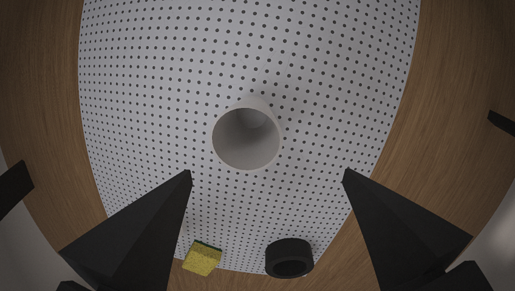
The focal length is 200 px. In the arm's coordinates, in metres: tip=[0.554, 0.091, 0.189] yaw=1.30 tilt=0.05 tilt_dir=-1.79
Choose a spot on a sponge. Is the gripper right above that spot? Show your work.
Sponge: at (201, 258)
Spot straight below the gripper: (267, 112)
Gap right in the image ≈ -0.132 m
Gap up in the image ≈ -0.318 m
Image right, in the arm's axes = (cos(yaw), sin(yaw)) = (cos(1.30), sin(1.30)) = (0.267, 0.964)
Image up, in the arm's axes = (-sin(yaw), cos(yaw)) = (-0.964, 0.267)
Move = gap right × image right + gap up × image up = -0.132 × (0.267, 0.964) + (-0.318) × (-0.964, 0.267) = (0.271, -0.212) m
New position = tip + move = (0.554, 0.091) + (0.271, -0.212) = (0.825, -0.121) m
Distance to move = √(0.271² + (-0.212)²) = 0.344 m
Lined up (within 0.02 m)? 0.344 ≥ 0.02, so no
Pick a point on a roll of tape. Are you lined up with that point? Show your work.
Roll of tape: at (287, 253)
Spot straight below the gripper: (267, 112)
Gap right in the image ≈ 0.050 m
Gap up in the image ≈ -0.267 m
Image right, in the arm's axes = (cos(yaw), sin(yaw)) = (cos(1.30), sin(1.30)) = (0.267, 0.964)
Image up, in the arm's axes = (-sin(yaw), cos(yaw)) = (-0.964, 0.267)
Move = gap right × image right + gap up × image up = 0.050 × (0.267, 0.964) + (-0.267) × (-0.964, 0.267) = (0.271, -0.023) m
New position = tip + move = (0.554, 0.091) + (0.271, -0.023) = (0.825, 0.068) m
Distance to move = √(0.271² + (-0.023)²) = 0.272 m
Lined up (within 0.02 m)? 0.272 ≥ 0.02, so no
